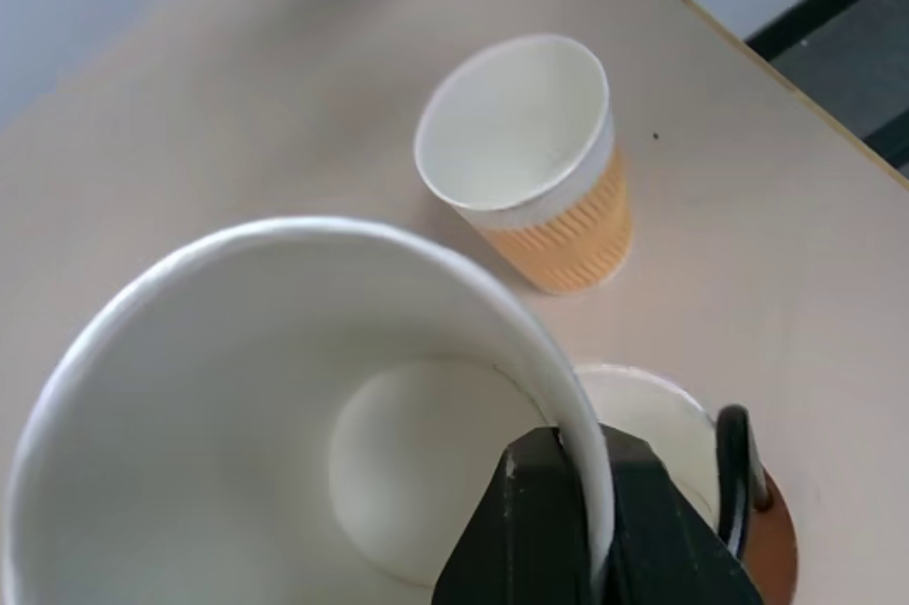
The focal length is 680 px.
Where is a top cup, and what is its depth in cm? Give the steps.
Pixel: (514, 145)
Edges: (498, 45), (540, 288)
Span in the image = sqrt((540 - 498)^2 + (288 - 45)^2) = 247 px
Actual span ≈ 9.7 cm
Depth = focal length * actual span / span in the image = 680 * 9.7 / 247 = 26.7 cm
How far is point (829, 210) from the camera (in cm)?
27.0
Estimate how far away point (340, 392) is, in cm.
13.0
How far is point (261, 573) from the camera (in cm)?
11.7
